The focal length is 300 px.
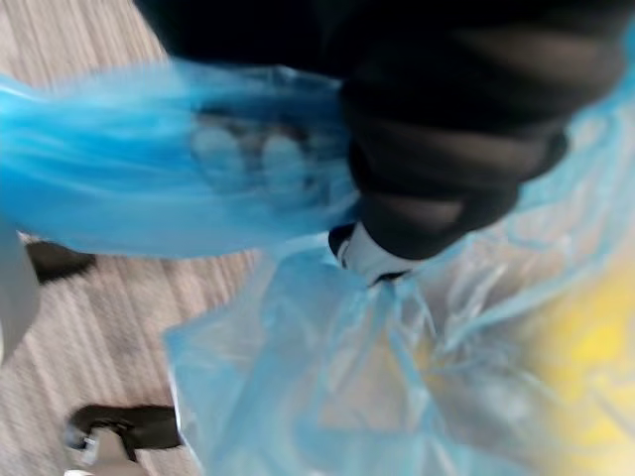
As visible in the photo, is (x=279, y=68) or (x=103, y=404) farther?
(x=103, y=404)

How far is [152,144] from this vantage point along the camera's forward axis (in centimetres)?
9.5

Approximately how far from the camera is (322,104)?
0.076 meters

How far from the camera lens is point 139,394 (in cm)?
55.5

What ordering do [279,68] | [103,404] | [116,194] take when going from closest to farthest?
[279,68] → [116,194] → [103,404]

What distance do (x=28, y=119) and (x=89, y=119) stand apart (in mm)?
19

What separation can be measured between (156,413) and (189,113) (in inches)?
24.85

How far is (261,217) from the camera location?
10.9cm

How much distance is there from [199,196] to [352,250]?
0.180 feet

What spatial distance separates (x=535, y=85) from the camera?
4.9cm

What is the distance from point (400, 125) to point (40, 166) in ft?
0.378

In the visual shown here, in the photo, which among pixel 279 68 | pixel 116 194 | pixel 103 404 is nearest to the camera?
pixel 279 68

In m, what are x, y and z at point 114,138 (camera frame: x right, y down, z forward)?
(-0.067, -0.034, 0.094)

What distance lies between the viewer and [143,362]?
55.6cm

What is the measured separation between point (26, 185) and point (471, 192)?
139mm

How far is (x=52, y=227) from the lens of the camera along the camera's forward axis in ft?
0.373

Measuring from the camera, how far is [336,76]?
0.066m

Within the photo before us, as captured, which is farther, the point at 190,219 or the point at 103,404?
the point at 103,404

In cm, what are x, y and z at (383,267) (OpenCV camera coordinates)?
(1.7, 0.6, 9.2)

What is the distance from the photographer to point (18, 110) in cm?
8.9

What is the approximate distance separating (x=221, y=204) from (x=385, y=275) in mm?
62

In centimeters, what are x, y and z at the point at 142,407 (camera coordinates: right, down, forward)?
(-33.9, 29.2, 54.4)
